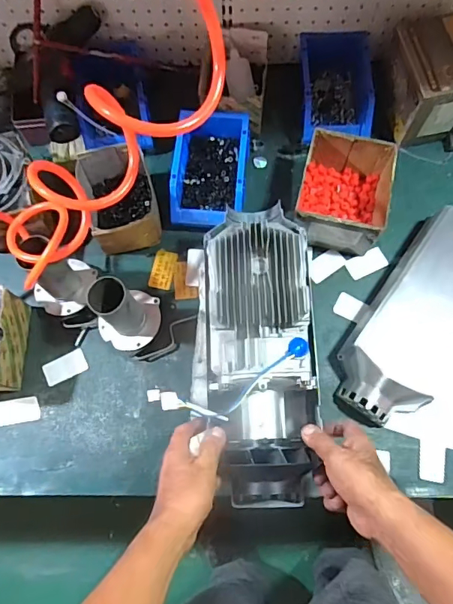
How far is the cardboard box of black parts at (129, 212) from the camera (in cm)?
75.4
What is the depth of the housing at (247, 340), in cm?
58.2
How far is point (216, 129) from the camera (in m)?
0.721
